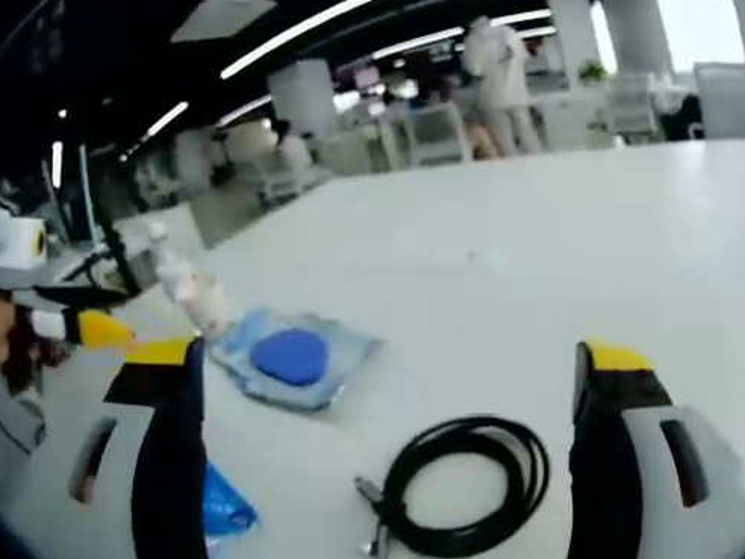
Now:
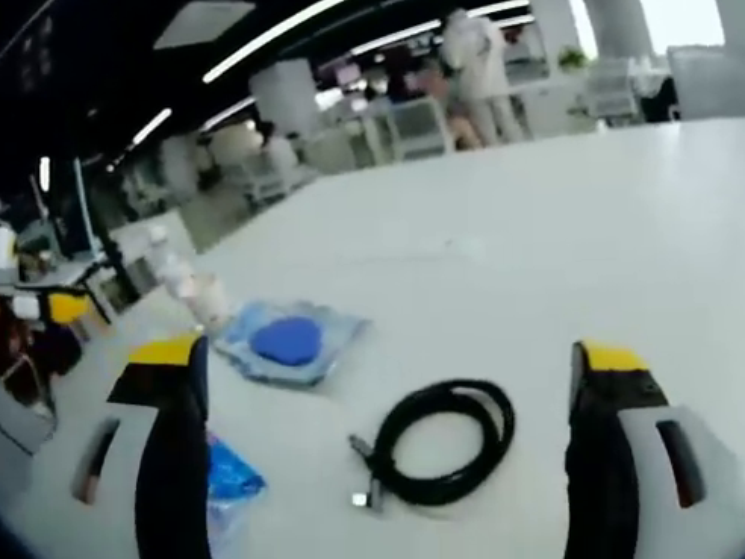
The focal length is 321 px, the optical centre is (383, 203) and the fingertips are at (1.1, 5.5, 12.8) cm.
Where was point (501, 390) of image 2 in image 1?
[532, 432]
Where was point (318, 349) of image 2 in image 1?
[325, 369]
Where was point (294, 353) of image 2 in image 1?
[298, 372]
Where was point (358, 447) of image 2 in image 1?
[364, 490]
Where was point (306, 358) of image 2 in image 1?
[311, 378]
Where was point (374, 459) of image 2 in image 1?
[383, 505]
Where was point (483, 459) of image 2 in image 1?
[507, 513]
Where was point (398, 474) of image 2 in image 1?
[409, 522]
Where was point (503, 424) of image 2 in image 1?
[532, 472]
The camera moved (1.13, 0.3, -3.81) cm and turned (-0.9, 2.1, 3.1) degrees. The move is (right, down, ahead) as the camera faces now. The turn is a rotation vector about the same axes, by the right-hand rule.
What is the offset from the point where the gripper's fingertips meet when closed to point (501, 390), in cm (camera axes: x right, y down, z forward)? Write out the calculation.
Same point in image 1: (532, 432)
Lens distortion: too large to triangulate
Depth ≈ 20.8 cm
Right of the camera ≈ 9.3 cm
Down from the camera ≈ 14.6 cm
From the fingertips = (right, down, depth) − fingertips = (9.3, 14.6, 20.8) − (1.1, 5.5, 12.8) = (8.2, 9.1, 8.0) cm
Between the fingers? no
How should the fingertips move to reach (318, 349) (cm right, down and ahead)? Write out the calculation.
Same point in image 1: (325, 369)
Lens distortion: too large to triangulate
Depth ≈ 32.4 cm
Right of the camera ≈ -7.2 cm
Down from the camera ≈ 16.2 cm
From the fingertips = (right, down, depth) − fingertips = (-7.2, 16.2, 32.4) − (1.1, 5.5, 12.8) = (-8.3, 10.7, 19.6) cm
Between the fingers? no
